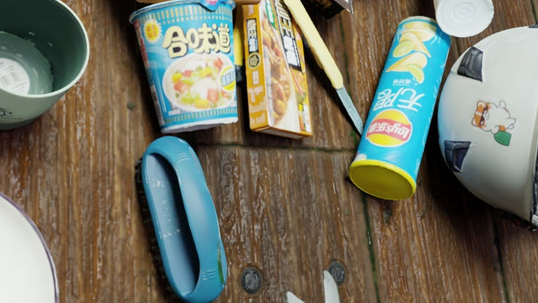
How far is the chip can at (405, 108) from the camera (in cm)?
74.6
